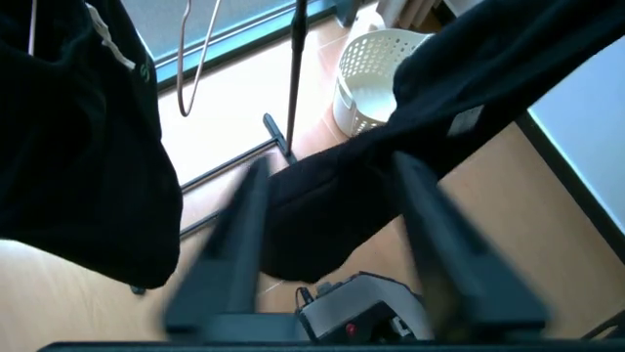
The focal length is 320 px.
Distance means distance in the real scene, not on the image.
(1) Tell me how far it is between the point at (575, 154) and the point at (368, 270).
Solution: 0.99 meters
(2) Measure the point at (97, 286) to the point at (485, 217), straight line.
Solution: 1.54 meters
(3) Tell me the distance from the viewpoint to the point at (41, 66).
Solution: 0.28 meters
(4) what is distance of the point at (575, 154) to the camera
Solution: 1.31 meters
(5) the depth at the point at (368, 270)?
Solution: 1.24 meters
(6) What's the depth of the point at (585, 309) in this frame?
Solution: 1.29 meters
